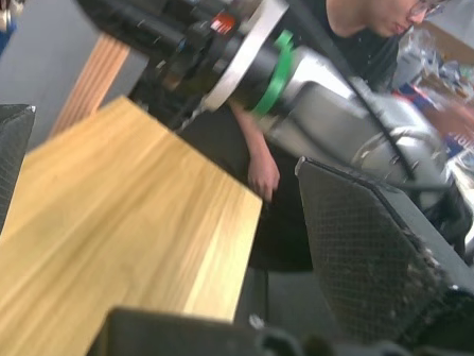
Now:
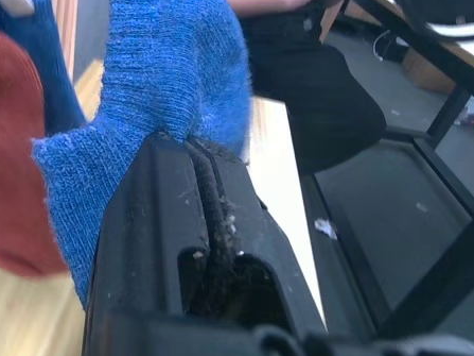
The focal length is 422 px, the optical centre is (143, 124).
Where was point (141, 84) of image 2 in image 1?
moved
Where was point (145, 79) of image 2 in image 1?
moved
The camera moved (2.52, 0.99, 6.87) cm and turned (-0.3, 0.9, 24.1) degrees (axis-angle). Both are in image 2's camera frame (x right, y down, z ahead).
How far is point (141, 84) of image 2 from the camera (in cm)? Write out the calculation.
Match in image 1: it moved, so can't triangulate
Depth by eye ≈ 10.9 cm
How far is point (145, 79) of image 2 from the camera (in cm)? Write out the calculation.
Match in image 1: it moved, so can't triangulate
Depth by eye ≈ 11.0 cm
